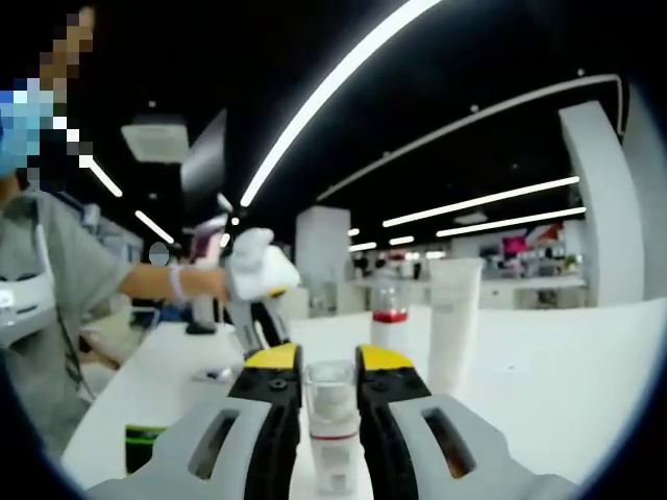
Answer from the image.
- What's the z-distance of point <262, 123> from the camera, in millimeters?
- 2475 millimeters
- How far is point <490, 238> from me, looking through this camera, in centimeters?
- 377.7 centimeters
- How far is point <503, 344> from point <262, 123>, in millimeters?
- 3125 millimeters
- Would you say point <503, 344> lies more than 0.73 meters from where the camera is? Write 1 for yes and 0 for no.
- 0
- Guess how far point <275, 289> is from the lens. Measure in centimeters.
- 23.5 centimeters
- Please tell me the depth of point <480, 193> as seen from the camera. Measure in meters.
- 3.752 meters
